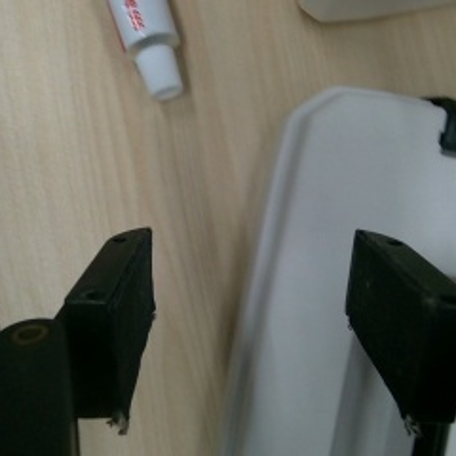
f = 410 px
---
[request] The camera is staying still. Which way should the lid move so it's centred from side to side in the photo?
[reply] Right
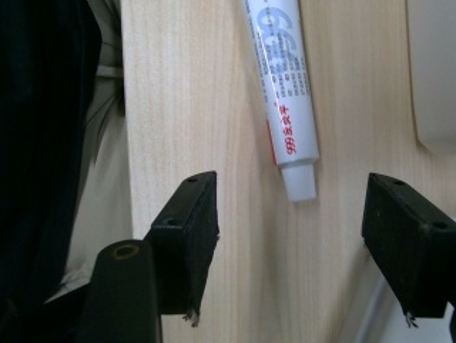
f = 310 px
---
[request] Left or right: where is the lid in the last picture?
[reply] Right
